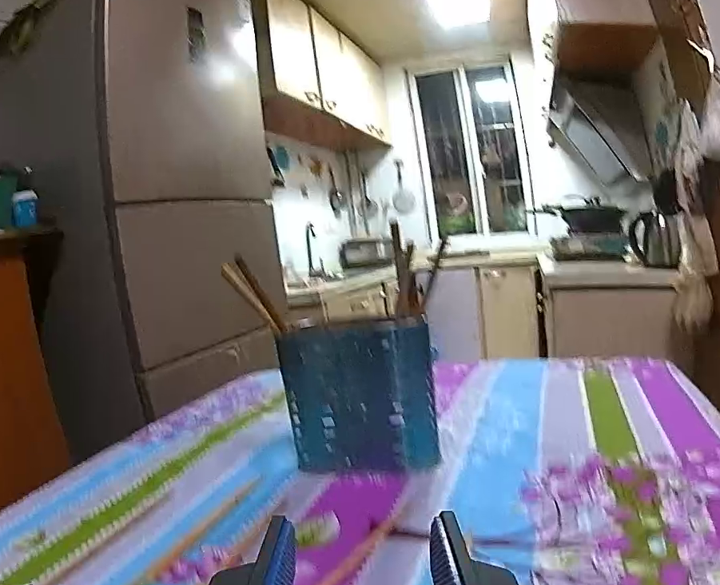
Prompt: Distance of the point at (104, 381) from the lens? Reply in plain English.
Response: Roughly 96.8 cm from the viewpoint.

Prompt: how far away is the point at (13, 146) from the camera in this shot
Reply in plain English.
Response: Around 105.7 cm.

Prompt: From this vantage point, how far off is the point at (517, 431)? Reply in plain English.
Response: Estimated at 48.0 cm.

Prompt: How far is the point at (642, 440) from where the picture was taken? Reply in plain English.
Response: It's roughly 40.7 cm from the lens.

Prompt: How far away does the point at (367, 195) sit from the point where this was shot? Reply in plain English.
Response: Roughly 355.6 cm from the viewpoint.

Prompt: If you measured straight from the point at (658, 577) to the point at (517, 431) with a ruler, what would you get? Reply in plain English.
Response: Looks like 26.4 cm.

